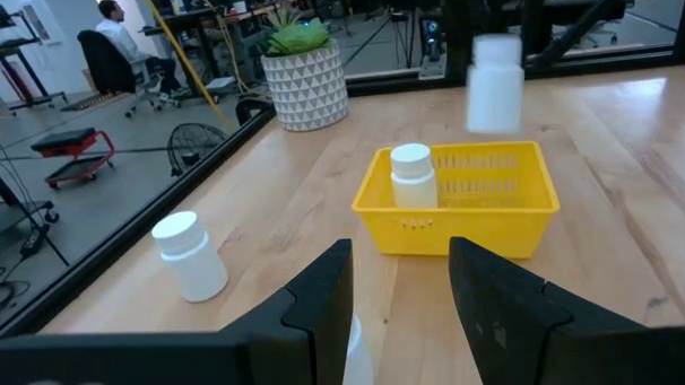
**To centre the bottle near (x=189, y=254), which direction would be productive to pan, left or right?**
left

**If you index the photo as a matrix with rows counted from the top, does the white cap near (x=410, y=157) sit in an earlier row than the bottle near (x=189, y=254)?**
yes

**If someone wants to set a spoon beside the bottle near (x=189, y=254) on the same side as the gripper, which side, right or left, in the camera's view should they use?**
right

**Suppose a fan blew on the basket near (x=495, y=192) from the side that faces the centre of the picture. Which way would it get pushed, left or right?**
right

